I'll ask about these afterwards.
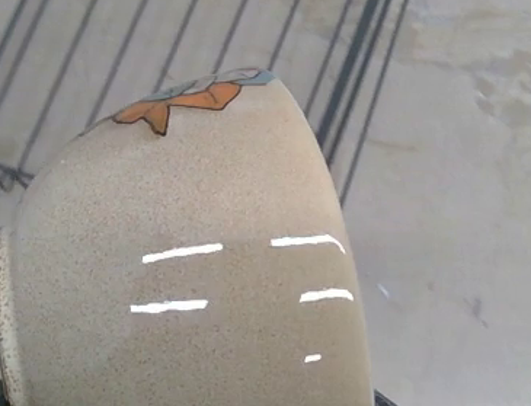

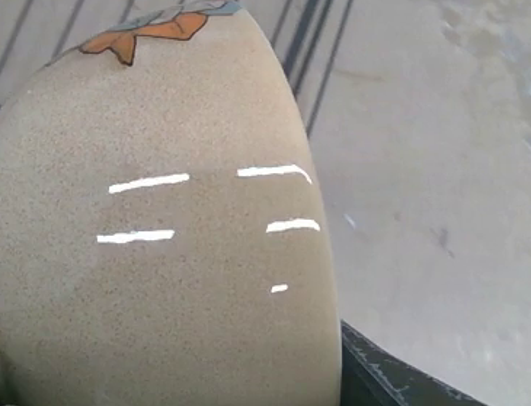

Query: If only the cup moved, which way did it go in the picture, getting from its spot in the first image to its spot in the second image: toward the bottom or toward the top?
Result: toward the top
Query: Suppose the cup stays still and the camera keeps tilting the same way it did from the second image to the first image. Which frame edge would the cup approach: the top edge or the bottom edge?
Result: the bottom edge
